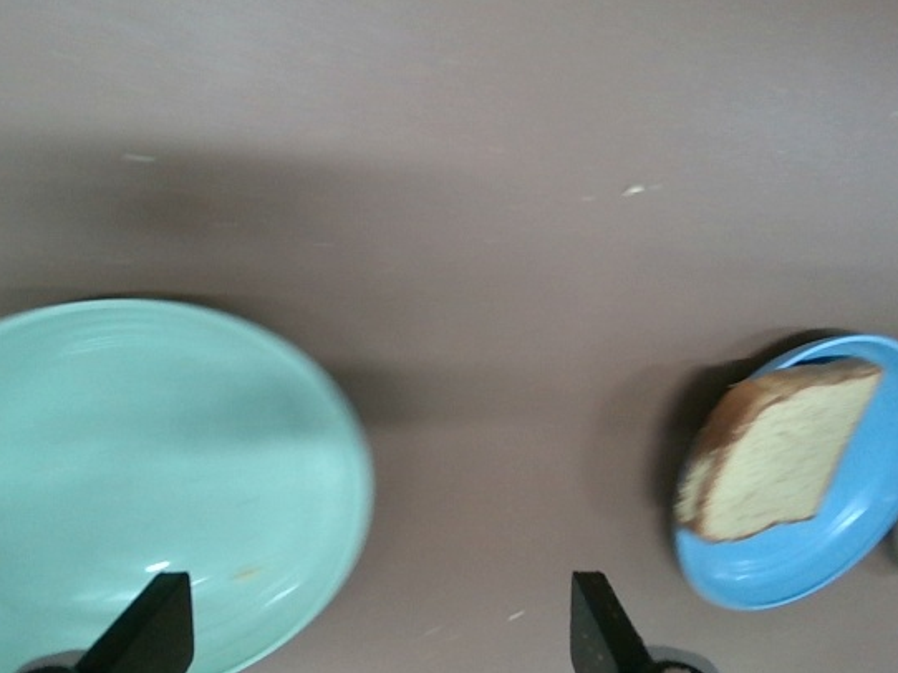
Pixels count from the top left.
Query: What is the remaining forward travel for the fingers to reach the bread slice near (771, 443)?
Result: 19.0cm
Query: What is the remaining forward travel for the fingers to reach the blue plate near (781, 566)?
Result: 26.1cm
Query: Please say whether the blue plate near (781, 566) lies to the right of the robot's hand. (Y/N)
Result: Y
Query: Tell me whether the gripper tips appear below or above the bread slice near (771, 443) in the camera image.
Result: Below
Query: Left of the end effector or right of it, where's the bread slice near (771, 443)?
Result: Right
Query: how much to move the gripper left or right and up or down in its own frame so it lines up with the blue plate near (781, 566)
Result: 25.3cm to the right and 11.4cm down
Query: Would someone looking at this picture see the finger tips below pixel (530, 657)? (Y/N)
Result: N
